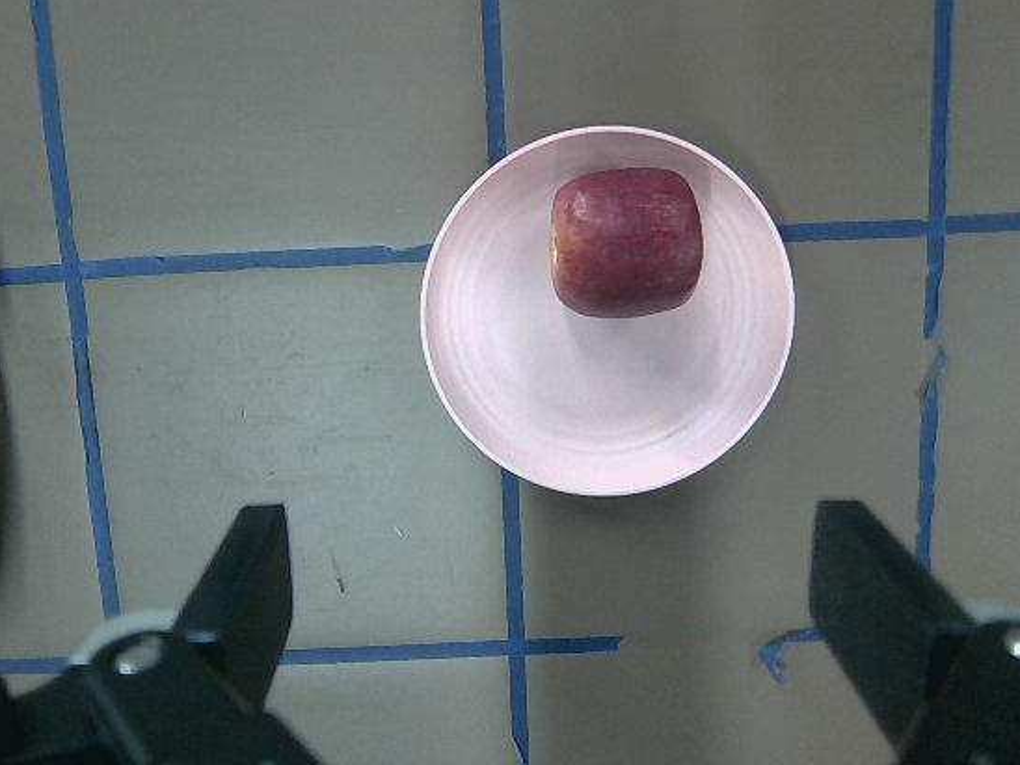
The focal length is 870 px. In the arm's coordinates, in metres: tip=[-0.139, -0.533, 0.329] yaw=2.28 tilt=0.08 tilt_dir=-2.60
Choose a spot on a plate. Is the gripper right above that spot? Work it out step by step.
Plate: pixel (589, 406)
Going straight down, the gripper lands at: (513, 311)
Error right in the picture ≈ 0.042 m
Error up in the picture ≈ -0.054 m
Picture right, in the arm's axes = (cos(yaw), sin(yaw)) = (cos(2.28), sin(2.28)) = (-0.651, 0.759)
Picture up, in the arm's axes = (-sin(yaw), cos(yaw)) = (-0.759, -0.651)
Move = error right × picture right + error up × picture up = 0.042 × (-0.651, 0.759) + (-0.054) × (-0.759, -0.651) = (0.014, 0.067) m
Goal = tip + move = (-0.139, -0.533) + (0.014, 0.067) = (-0.125, -0.466) m
Length of the move = √(0.014² + 0.067²) = 0.068 m
Lined up (within 0.02 m)? 0.068 ≥ 0.02, so no
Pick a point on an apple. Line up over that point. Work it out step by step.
Apple: pixel (626, 248)
Going straight down, the gripper lands at: (513, 311)
Error right in the picture ≈ 0.050 m
Error up in the picture ≈ 0.038 m
Picture right, in the arm's axes = (cos(yaw), sin(yaw)) = (cos(2.28), sin(2.28)) = (-0.651, 0.759)
Picture up, in the arm's axes = (-sin(yaw), cos(yaw)) = (-0.759, -0.651)
Move = error right × picture right + error up × picture up = 0.050 × (-0.651, 0.759) + 0.038 × (-0.759, -0.651) = (-0.061, 0.013) m
Goal = tip + move = (-0.139, -0.533) + (-0.061, 0.013) = (-0.200, -0.520) m
Length of the move = √((-0.061)² + 0.013²) = 0.062 m
Lined up before the move (within 0.02 m)? 0.062 ≥ 0.02, so no
